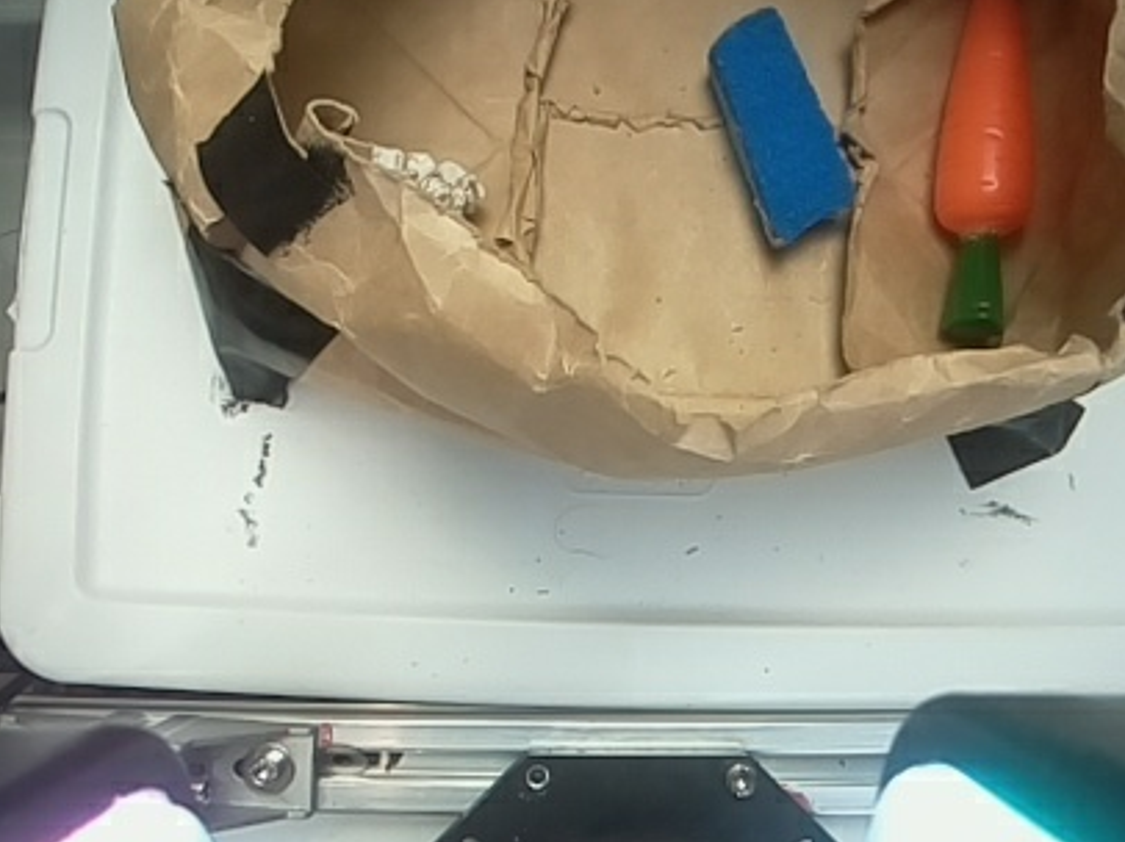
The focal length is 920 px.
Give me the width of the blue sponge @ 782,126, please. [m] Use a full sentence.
The blue sponge @ 782,126 is approximately 0.029 metres in width.
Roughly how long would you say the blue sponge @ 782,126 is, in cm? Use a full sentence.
The overall length of the blue sponge @ 782,126 works out to 7.2 centimetres.
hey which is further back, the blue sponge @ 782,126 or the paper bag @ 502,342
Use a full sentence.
Comparing the paper bag @ 502,342 and the blue sponge @ 782,126, the more distant object is the blue sponge.
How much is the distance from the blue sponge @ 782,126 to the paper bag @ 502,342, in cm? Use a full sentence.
The distance of the blue sponge @ 782,126 from the paper bag @ 502,342 is about 16.2 centimetres.
